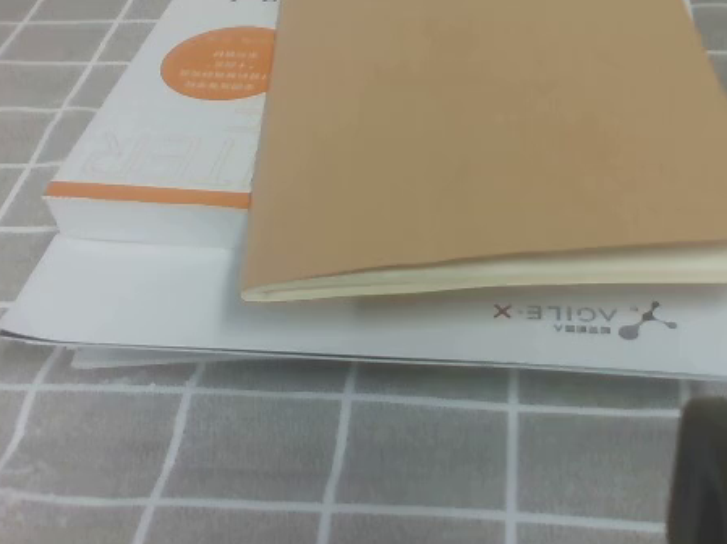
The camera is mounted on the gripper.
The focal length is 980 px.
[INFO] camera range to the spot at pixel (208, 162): 32.7 cm
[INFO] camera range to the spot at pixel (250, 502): 26.8 cm
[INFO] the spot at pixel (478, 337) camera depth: 28.3 cm
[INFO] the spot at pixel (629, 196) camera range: 27.4 cm
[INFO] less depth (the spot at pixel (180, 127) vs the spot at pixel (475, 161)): The spot at pixel (475, 161)
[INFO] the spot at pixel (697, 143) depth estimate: 28.5 cm
